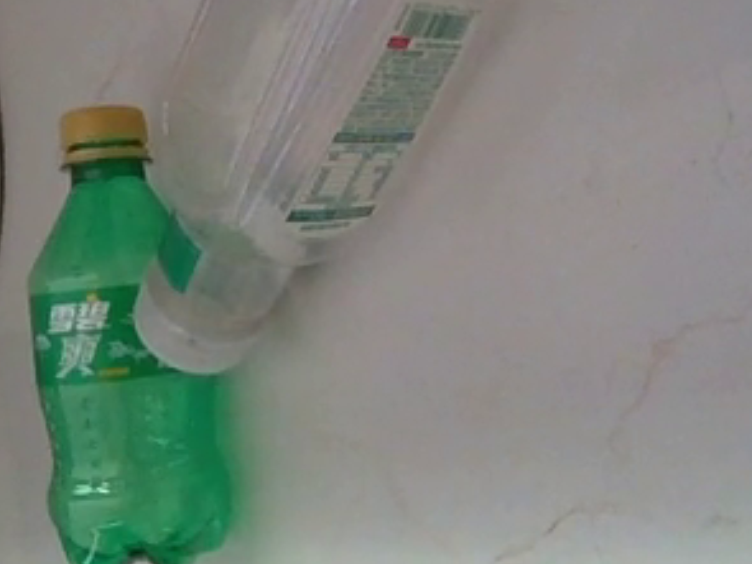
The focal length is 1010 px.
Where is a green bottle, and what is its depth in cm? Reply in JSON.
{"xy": [138, 465], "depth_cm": 33.5}
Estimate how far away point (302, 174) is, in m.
0.254
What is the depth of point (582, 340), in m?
0.247
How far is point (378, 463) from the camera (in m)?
0.306
